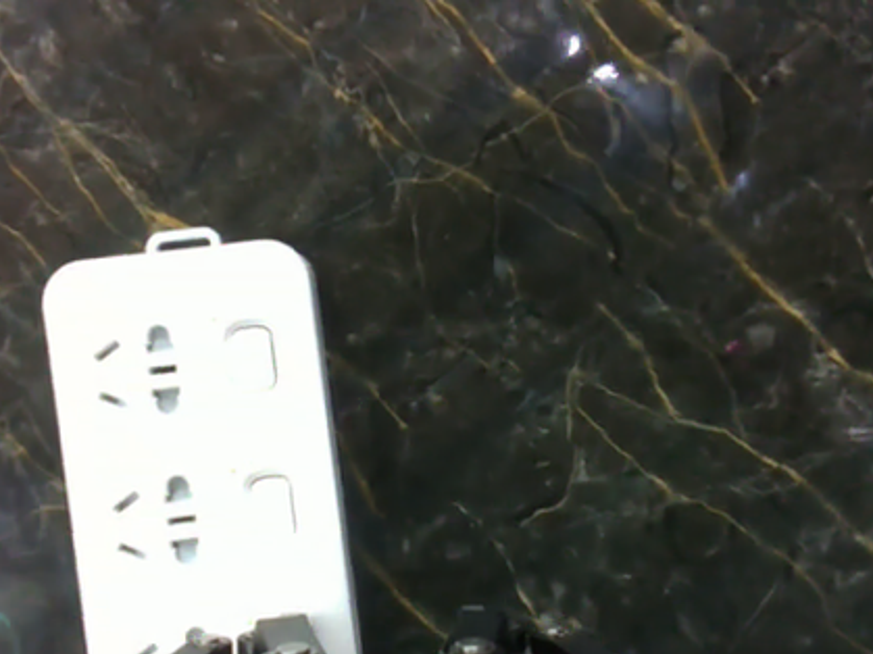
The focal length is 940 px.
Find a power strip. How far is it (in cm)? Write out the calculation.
Location: (182, 321)
Opposite edges: (66, 476), (335, 441)
Size in the image = sqrt((335 - 66)**2 + (476 - 441)**2) = 271 px
True size ~ 7.3 cm
Distance from the camera = focal length * true size / size in the image = 940 * 7.3 / 271 = 25.3 cm
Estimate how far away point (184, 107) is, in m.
0.281
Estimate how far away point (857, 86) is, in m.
0.285
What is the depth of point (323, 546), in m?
0.259
